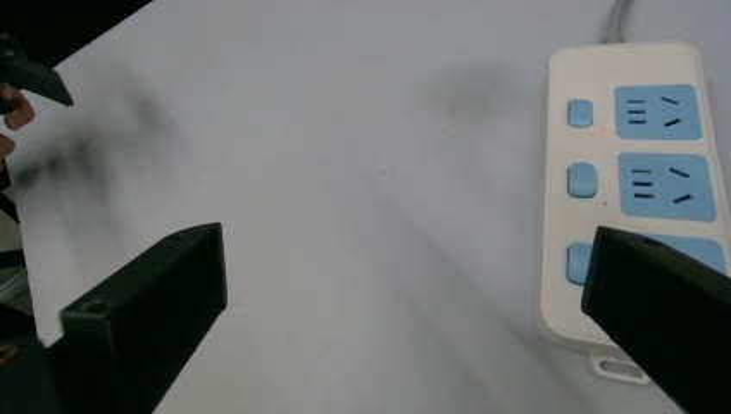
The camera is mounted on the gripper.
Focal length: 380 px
depth gap pixel <374, 154> vs pixel <642, 149> ... 80 mm
depth gap pixel <299, 187> vs the power strip near <633, 207> ... 97 mm
depth gap pixel <214, 137> vs pixel <637, 161> ... 137 mm
depth at pixel <156, 197> ... 297 mm
straight-line distance the power strip near <633, 207> to pixel <374, 154> ... 147 mm
range to pixel <471, 295> ... 195 mm
pixel <642, 149> distance from pixel <471, 295> ... 106 mm
